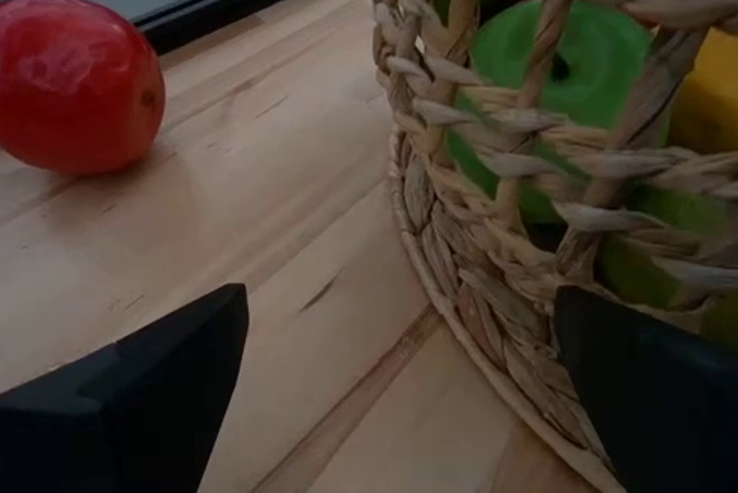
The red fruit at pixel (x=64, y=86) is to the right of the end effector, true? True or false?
false

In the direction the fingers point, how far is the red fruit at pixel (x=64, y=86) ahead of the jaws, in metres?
approx. 0.104 m

